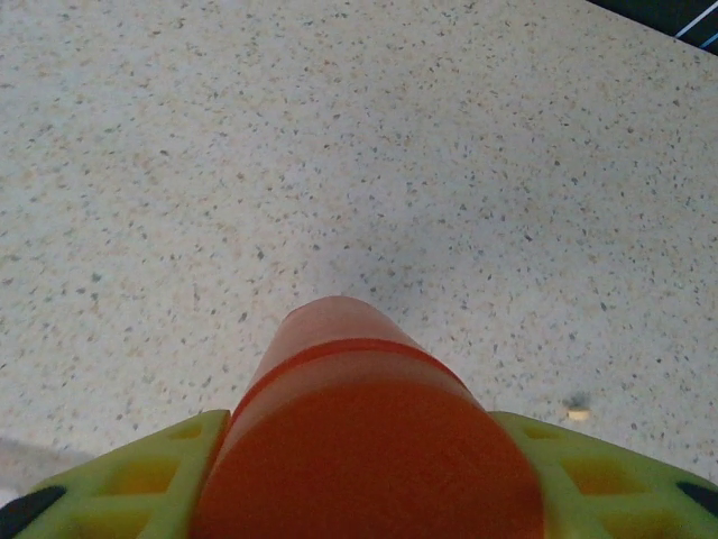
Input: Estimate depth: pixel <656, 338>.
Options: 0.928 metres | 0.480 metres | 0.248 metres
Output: 0.248 metres
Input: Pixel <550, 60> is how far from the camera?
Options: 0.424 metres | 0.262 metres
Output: 0.262 metres
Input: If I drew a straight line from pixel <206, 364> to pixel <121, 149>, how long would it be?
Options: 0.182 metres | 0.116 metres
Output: 0.116 metres
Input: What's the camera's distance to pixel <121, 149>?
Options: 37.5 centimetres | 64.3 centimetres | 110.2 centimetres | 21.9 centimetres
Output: 21.9 centimetres
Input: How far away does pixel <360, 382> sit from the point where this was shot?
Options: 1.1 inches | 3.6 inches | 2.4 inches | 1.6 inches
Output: 2.4 inches
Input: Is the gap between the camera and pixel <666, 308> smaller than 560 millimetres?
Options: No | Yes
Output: Yes
